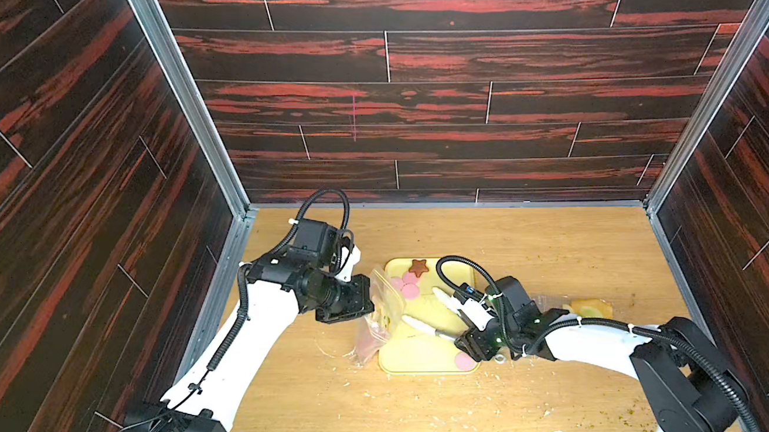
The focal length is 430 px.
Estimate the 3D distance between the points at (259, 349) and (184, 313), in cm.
60.8
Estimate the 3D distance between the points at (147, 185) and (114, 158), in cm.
10.4
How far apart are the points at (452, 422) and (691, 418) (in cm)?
48.3
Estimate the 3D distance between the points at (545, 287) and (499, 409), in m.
0.319
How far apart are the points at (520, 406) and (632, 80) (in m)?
0.739
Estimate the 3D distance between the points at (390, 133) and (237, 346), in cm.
70.5
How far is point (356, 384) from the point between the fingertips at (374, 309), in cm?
20.4
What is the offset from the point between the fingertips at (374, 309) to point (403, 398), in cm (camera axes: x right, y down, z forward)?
5.0, 19.5, 7.4
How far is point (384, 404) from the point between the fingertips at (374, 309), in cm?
21.6
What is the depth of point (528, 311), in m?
0.746
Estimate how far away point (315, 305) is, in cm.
66.0
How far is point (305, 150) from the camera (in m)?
1.090
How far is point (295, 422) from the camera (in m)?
0.855
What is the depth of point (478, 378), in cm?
90.5
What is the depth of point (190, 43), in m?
0.892
